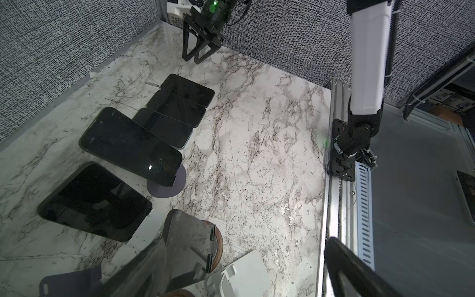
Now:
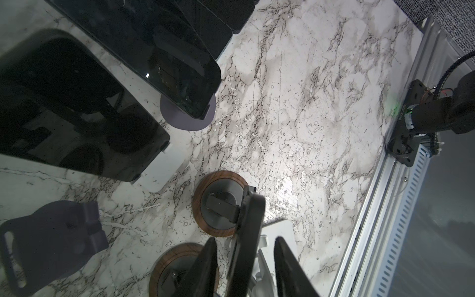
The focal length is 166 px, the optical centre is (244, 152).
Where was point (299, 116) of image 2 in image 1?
[250, 167]
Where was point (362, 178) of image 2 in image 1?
[315, 200]
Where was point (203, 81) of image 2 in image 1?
[169, 162]
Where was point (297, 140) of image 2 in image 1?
[252, 184]
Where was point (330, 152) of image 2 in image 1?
[281, 187]
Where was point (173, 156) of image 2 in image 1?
[156, 218]
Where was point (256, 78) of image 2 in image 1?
[213, 150]
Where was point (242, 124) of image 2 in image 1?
[207, 183]
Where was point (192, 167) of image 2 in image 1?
hidden
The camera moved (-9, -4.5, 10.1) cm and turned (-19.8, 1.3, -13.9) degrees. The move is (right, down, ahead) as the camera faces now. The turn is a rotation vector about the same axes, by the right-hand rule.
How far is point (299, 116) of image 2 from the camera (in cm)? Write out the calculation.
In image 1: (250, 167)
Lens distortion: small
With the camera's turn undone = (250, 167) rotated by (19.8, -1.3, 13.9) degrees = (250, 110)
Disparity in x = 250 - 299 = -49 px
Pixels from centre = 250 - 244 = 6 px
Depth = (focal length × move right - pixels from centre × move ahead) / disparity = (166 × (-9) - 6 × 10.1) / (-49) = (-1494 - 60.6) / (-49) = -1554.6 / (-49) = 31.7 cm
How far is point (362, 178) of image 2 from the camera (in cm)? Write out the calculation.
In image 1: (315, 200)
Lens distortion: small
With the camera's turn undone = (315, 200) rotated by (19.8, -1.3, 13.9) degrees = (301, 156)
Disparity in x = 301 - 362 = -61 px
Pixels from centre = 301 - 244 = 57 px
Depth = (focal length × move right - pixels from centre × move ahead) / disparity = (166 × (-9) - 57 × 10.1) / (-61) = (-1494 - 575.7) / (-61) = -2069.7 / (-61) = 33.9 cm
